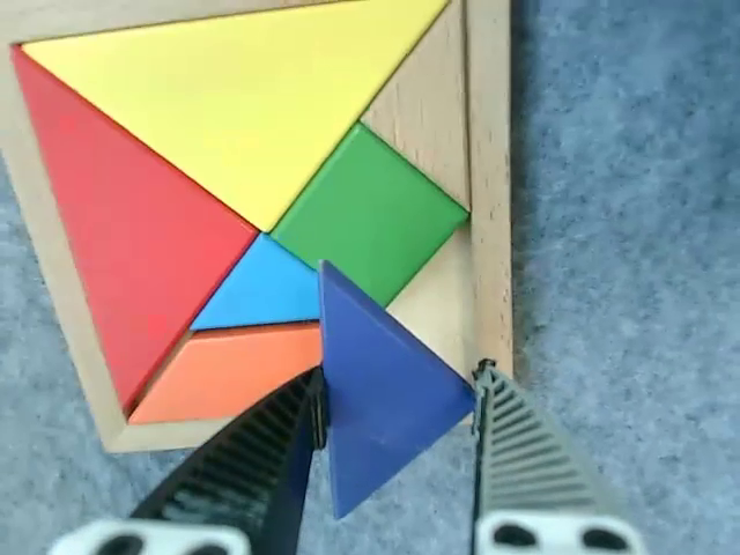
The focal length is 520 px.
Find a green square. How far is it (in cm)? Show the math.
Location: (371, 214)
Opposite edges: (313, 178), (421, 267)
Span in pixels = √((421 − 313)² + (267 − 178)²) = 140 px
Real span ≈ 3.5 cm
Distance = focal length × real span ÷ span in pixels = 520 × 3.5 ÷ 140 = 13.0 cm
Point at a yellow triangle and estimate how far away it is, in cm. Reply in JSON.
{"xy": [243, 105], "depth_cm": 11.8}
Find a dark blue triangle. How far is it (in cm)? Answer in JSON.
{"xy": [383, 404], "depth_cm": 12.5}
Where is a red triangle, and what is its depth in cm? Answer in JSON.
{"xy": [115, 243], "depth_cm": 13.4}
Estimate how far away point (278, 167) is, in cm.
12.4
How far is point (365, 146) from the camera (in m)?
0.121
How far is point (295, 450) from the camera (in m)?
0.097
